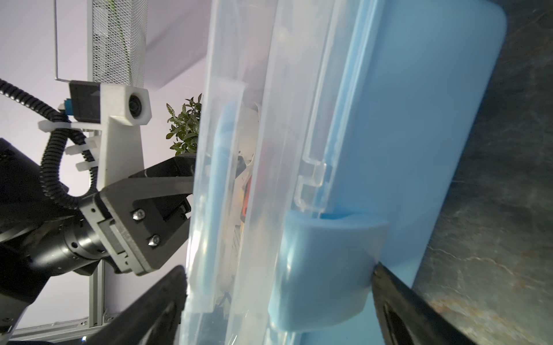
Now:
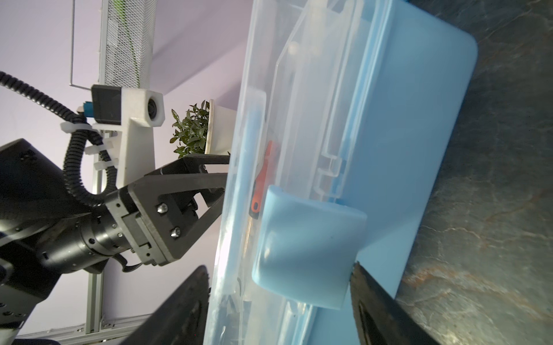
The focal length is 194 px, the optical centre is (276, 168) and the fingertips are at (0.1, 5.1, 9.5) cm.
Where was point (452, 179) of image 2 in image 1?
[478, 198]
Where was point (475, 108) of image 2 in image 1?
[514, 113]
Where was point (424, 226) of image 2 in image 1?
[441, 250]
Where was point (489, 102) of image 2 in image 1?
[532, 106]
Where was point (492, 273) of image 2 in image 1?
[527, 320]
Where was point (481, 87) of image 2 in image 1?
[523, 86]
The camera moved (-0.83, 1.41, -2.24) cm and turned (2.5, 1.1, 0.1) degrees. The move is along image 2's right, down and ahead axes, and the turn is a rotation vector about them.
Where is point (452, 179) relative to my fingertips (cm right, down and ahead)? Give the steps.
Same point in image 1: (478, 198)
Lens distortion: small
Without the rotation = (478, 198) rotated by (-2.5, -1.1, -0.1) degrees = (472, 206)
Disparity in y = 206 − 179 = 27 px
Pixels from centre = 206 − 168 = 38 px
Depth = (focal length × move down − pixels from centre × move ahead) ÷ disparity = (194 × 1.41 − 38 × (-2.24)) ÷ 27 = (273.54 − (-85.12)) ÷ 27 = 358.66 ÷ 27 = 13.3 cm
Right of the camera = (x − centre x) × depth ÷ focal length = (452 − 276) × 13.3 ÷ 194 = 12.1 cm
Down from the camera = (y − centre y) × depth ÷ focal length = (179 − 168) × 13.3 ÷ 194 = 0.8 cm
Offset = (right, down, depth) − fingertips = (12.1, 0.8, 13.3) − (0.1, 5.1, 9.5) = (12.0, -4.3, 3.8) cm
Is that point where the fingertips would close? no
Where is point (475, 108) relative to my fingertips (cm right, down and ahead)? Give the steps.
Same point in image 1: (514, 113)
Lens distortion: small
Without the rotation = (514, 113) rotated by (-2.5, -1.1, -0.1) degrees = (502, 123)
Disparity in x = 502 − 475 = 27 px
Pixels from centre = 502 − 276 = 226 px
Depth = (focal length × move right − pixels from centre × move ahead) ÷ disparity = (194 × (-0.83) − 226 × (-2.24)) ÷ 27 = (-161.02 − (-506.24)) ÷ 27 = 345.22 ÷ 27 = 12.8 cm
Right of the camera ≈ 13.2 cm
Down from the camera ≈ -3.7 cm
Offset = (right, down, depth) − fingertips = (13.2, -3.7, 12.8) − (0.1, 5.1, 9.5) = (13.1, -8.8, 3.3) cm
Is that point where the fingertips would close? no
